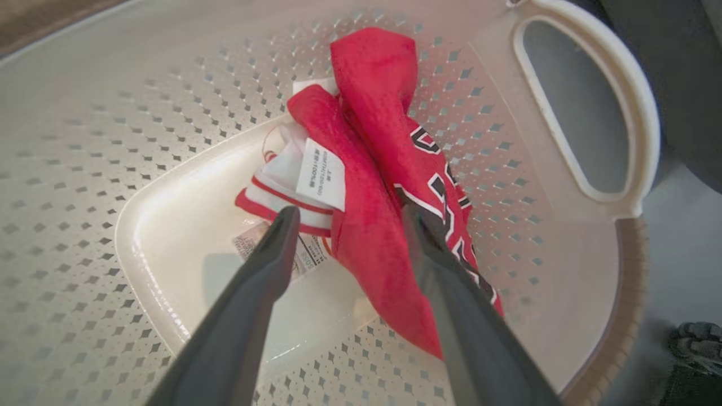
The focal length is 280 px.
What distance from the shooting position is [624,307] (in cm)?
11.9

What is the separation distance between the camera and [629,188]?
0.376ft

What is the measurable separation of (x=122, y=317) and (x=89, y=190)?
0.304 feet

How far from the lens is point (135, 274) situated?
0.674 ft

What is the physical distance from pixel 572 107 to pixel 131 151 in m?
0.413

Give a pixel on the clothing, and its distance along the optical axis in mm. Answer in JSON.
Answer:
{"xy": [373, 168], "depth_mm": 137}

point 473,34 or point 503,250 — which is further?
point 503,250

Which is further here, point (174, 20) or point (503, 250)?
point (503, 250)

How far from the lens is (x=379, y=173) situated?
5.45 inches

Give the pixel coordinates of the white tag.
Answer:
(322, 182)

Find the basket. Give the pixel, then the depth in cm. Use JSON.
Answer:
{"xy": [112, 140], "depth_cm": 14.2}

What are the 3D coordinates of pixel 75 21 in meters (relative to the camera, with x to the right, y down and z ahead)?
(-0.094, -0.057, 0.086)

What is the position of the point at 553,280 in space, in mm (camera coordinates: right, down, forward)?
(105, 47, 146)

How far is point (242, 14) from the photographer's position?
0.120 m

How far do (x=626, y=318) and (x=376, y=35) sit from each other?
6.99 inches

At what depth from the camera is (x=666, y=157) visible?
0.305 metres

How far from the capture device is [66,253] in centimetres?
16.2

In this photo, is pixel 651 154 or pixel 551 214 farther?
pixel 551 214

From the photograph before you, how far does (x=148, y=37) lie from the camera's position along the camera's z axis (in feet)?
0.348

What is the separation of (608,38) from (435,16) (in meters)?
0.076
